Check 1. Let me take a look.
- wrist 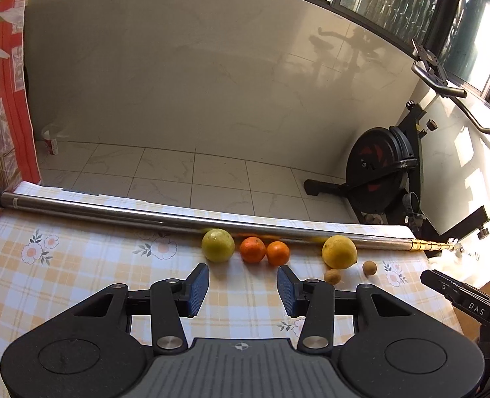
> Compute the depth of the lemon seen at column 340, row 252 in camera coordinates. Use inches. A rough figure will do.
14 inches
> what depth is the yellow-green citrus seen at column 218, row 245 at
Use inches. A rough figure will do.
12 inches
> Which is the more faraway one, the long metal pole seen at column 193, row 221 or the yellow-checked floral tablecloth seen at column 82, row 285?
the long metal pole
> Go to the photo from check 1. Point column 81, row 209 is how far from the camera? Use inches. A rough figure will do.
12 inches
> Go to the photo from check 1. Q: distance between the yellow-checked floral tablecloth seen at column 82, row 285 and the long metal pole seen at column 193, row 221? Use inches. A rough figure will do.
7 inches
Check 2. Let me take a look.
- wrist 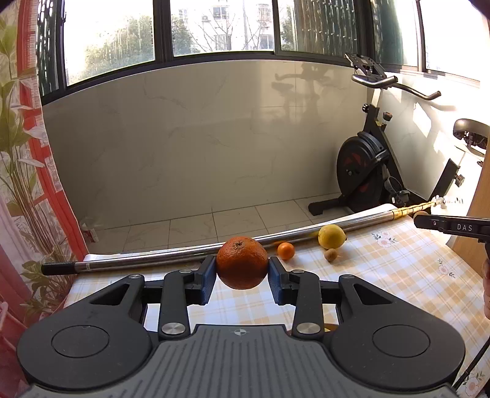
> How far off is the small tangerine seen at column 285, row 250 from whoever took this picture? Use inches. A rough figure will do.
17 inches
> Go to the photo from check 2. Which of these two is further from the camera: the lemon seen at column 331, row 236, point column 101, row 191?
point column 101, row 191
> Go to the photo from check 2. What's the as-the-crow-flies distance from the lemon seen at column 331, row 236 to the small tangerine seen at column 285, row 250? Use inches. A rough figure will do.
4 inches
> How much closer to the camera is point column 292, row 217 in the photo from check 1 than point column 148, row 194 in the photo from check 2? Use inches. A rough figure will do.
7 inches
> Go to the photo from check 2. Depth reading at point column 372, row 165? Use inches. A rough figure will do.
41 inches
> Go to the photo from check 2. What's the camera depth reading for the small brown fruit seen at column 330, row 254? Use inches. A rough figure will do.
17 inches
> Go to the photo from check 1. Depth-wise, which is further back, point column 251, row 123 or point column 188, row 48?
point column 251, row 123
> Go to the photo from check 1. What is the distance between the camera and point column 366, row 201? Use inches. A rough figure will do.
46 inches
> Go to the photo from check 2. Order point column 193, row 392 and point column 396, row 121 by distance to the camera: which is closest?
point column 193, row 392
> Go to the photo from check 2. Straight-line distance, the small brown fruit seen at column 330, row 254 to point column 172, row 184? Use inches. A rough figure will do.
45 inches
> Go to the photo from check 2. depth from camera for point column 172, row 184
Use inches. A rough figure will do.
54 inches
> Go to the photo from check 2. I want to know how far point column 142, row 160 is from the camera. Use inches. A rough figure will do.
49 inches
